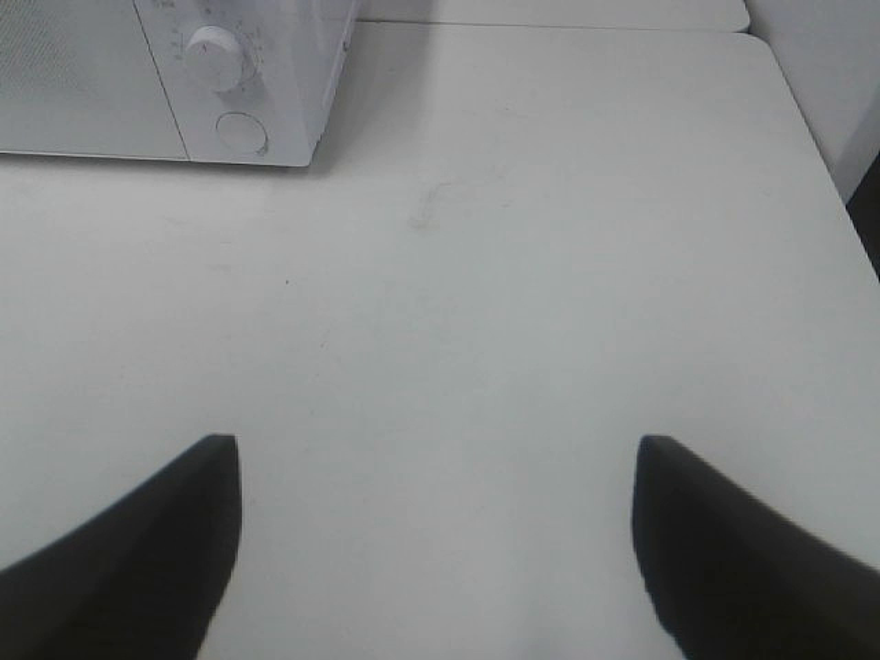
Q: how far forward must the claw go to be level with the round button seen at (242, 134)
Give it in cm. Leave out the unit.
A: 40.9
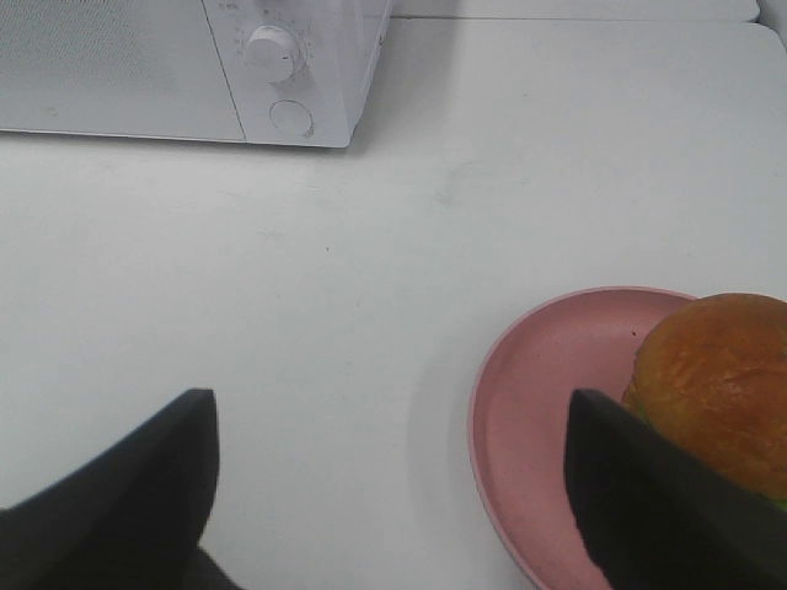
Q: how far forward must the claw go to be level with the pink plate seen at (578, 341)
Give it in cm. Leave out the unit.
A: 24.4
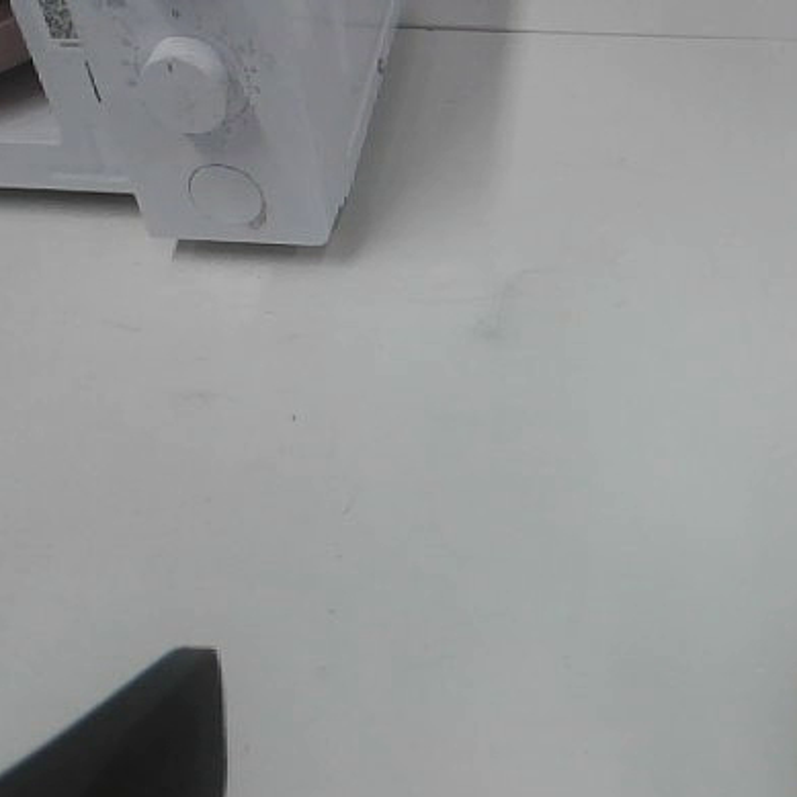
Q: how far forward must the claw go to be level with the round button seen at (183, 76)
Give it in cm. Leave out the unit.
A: 35.8
